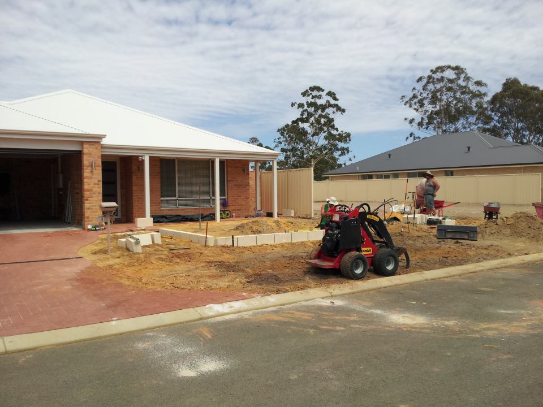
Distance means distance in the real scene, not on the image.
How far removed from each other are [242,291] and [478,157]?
31873 millimetres

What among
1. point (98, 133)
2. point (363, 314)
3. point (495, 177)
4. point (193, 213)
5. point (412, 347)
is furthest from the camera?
point (495, 177)

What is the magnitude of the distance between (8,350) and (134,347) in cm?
129

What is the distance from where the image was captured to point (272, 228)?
520 inches

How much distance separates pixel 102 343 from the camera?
496 centimetres

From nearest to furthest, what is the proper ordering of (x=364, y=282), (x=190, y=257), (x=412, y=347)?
(x=412, y=347) < (x=364, y=282) < (x=190, y=257)

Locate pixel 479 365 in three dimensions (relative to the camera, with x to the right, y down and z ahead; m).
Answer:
(1.94, 1.51, 4.23)

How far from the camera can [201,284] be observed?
24.2 ft

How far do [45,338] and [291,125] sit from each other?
4288cm

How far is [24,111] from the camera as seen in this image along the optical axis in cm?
1588

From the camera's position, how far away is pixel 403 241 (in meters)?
12.2

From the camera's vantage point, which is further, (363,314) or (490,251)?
(490,251)

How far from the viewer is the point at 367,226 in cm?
817

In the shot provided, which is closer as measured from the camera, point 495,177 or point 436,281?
point 436,281

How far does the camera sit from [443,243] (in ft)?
39.9

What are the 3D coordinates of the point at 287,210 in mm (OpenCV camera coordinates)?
(663, 277, 19375)

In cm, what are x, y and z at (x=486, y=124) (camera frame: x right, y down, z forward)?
(2494, -923, 5284)

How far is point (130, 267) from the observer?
8.60 m

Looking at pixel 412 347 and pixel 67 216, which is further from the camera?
pixel 67 216

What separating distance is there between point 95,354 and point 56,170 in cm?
1606

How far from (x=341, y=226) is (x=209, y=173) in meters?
11.6

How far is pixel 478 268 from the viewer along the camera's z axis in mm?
9062

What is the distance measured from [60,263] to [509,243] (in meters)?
11.1
